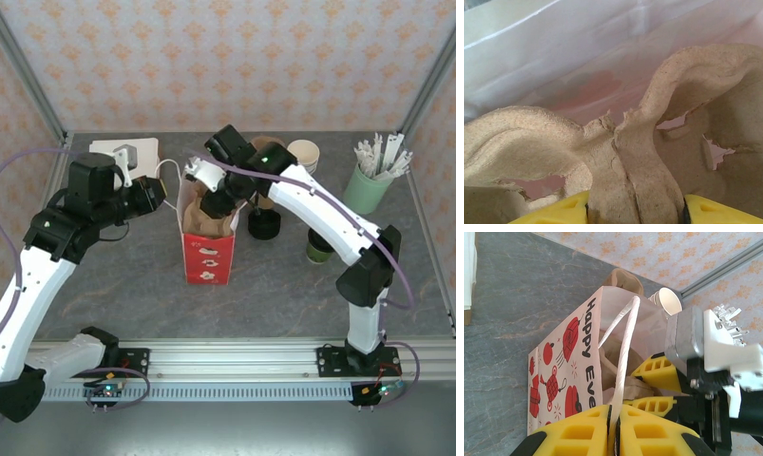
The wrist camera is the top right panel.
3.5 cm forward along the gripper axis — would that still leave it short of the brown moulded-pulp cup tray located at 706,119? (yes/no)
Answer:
yes
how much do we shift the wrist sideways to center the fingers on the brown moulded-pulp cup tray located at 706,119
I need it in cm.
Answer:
My estimate is 3.5 cm right.
